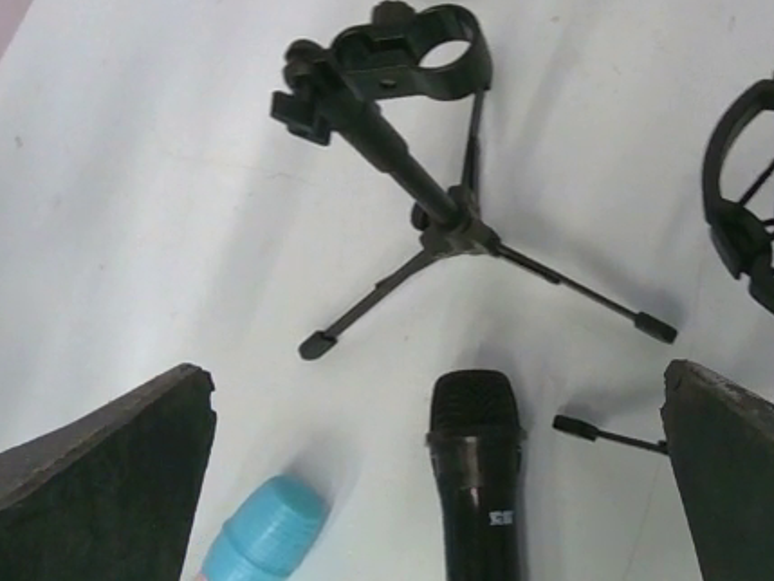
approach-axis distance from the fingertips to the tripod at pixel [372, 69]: 15.4 centimeters
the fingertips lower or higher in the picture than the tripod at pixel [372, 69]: lower
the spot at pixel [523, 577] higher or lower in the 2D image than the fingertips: lower
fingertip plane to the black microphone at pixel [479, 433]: 9.8 centimeters
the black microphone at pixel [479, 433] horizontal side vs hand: right
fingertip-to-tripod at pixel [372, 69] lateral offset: 2.4 centimeters to the left
